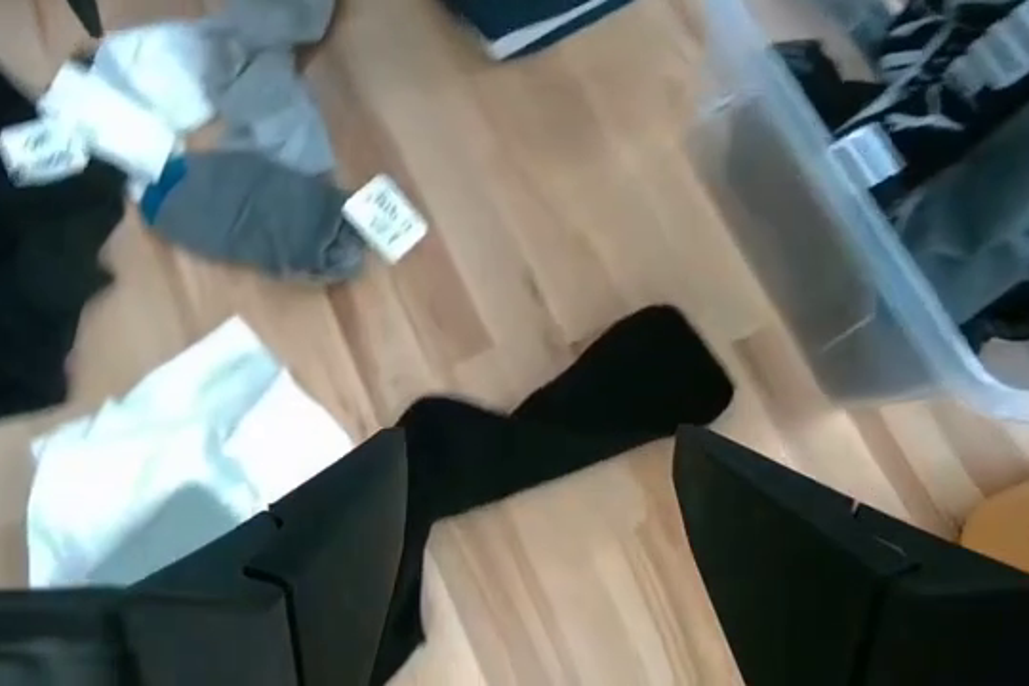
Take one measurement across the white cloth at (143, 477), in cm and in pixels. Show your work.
Real size ~ 18.1 cm
Edges: (29, 548), (296, 384)
Apparent size = sqrt((296 - 29)**2 + (548 - 384)**2) = 313 px
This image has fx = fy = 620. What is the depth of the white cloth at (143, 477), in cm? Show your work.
Distance from the camera = focal length * real size / apparent size = 620 * 18.1 / 313 = 35.9 cm
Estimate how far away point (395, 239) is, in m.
0.422
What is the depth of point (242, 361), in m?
0.406
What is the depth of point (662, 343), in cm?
38.1
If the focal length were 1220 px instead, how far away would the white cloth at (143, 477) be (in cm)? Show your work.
Distance from the camera = focal length * real size / apparent size = 1220 * 18.1 / 313 = 70.5 cm
